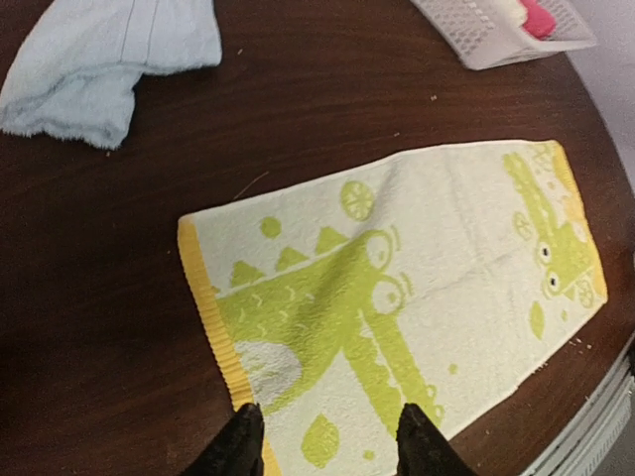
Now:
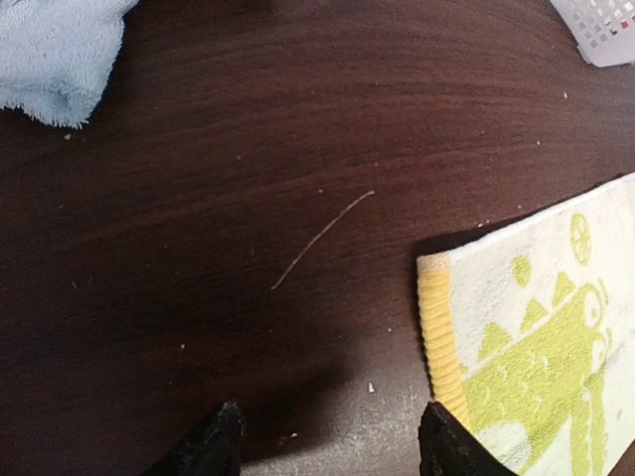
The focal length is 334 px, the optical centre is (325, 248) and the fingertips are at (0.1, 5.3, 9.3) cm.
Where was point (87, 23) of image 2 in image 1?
[117, 94]
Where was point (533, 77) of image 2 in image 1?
[401, 90]
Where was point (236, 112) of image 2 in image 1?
[194, 137]
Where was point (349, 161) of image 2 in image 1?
[255, 157]
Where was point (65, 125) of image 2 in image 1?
[108, 148]
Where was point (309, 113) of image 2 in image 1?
[233, 134]
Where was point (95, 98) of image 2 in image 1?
[124, 133]
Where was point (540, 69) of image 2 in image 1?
[409, 83]
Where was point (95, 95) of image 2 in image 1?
[124, 132]
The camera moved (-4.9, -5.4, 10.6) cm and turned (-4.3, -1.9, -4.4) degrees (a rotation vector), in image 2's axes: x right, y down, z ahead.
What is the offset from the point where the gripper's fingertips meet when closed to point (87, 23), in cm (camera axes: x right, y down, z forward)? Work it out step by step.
Match in image 1: (117, 94)
Lens distortion: too large to triangulate
Estimated depth ≈ 8.1 cm
Right of the camera ≈ -8.6 cm
Down from the camera ≈ -8.1 cm
Offset = (right, down, depth) - fingertips = (-8.6, -8.1, 8.1) - (0.1, 5.3, 9.3) = (-8.7, -13.4, -1.2) cm
Between the fingers? no
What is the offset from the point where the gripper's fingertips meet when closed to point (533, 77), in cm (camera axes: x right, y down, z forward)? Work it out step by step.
Match in image 1: (401, 90)
Lens distortion: too large to triangulate
Estimated depth ≈ 18.3 cm
Right of the camera ≈ 14.6 cm
Down from the camera ≈ -12.0 cm
Offset = (right, down, depth) - fingertips = (14.6, -12.0, 18.3) - (0.1, 5.3, 9.3) = (14.5, -17.3, 9.0) cm
Between the fingers? no
